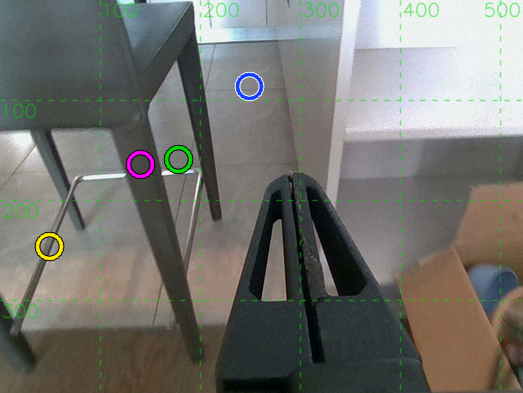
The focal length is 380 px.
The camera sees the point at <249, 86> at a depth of 1764 millimeters.
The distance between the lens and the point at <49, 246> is 847 millimeters.
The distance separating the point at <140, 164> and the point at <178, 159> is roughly 880 millimeters.
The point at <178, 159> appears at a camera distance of 1340 millimeters.
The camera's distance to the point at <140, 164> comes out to 476 millimeters.
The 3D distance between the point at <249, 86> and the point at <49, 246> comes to 1185 millimeters.
